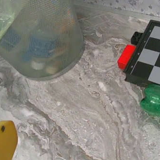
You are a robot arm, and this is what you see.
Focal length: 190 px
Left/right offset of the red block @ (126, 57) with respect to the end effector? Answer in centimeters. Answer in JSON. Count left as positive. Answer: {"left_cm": -4.9}
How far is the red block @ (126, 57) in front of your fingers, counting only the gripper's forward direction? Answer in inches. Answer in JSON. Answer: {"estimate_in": 13.7}
